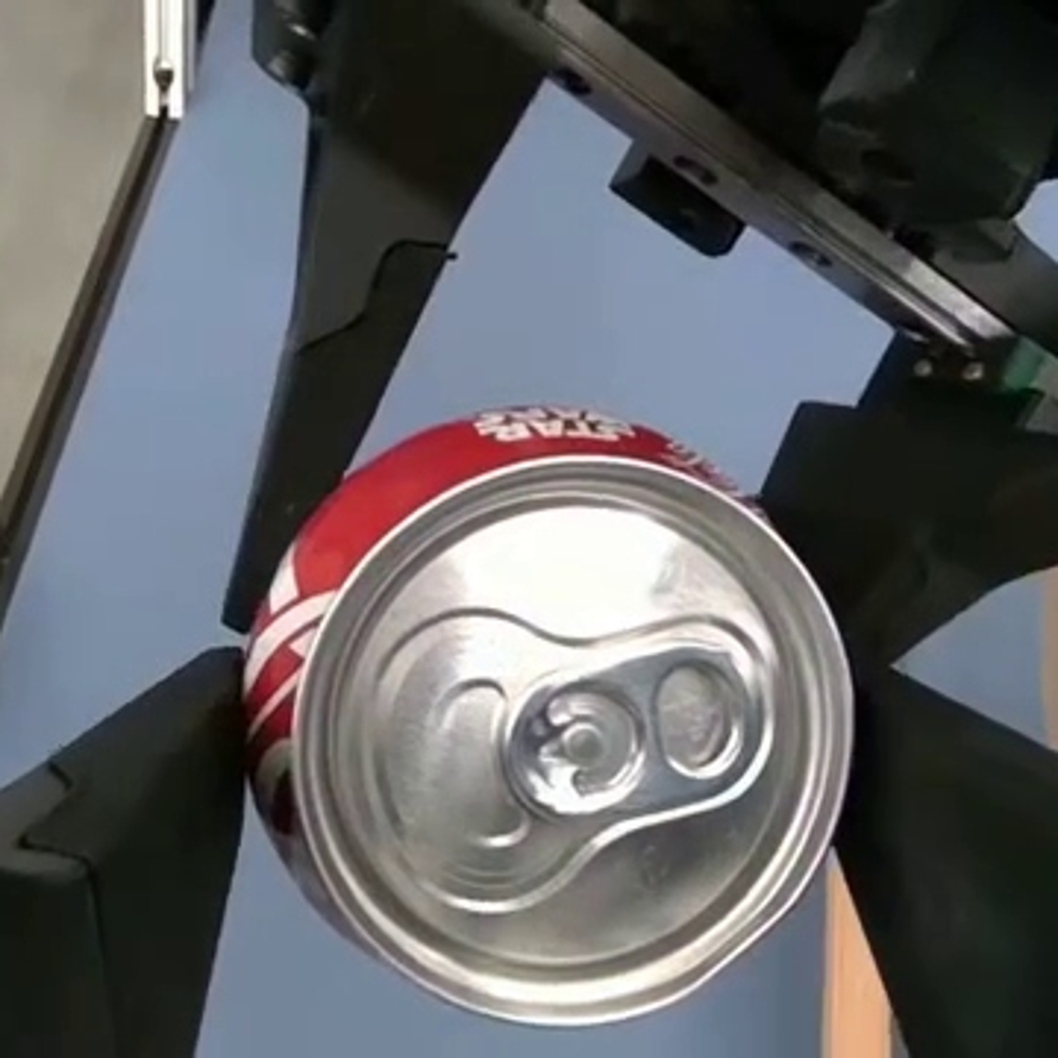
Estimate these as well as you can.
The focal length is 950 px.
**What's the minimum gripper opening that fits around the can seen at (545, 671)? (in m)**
0.059 meters

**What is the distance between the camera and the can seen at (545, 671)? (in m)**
0.088 meters

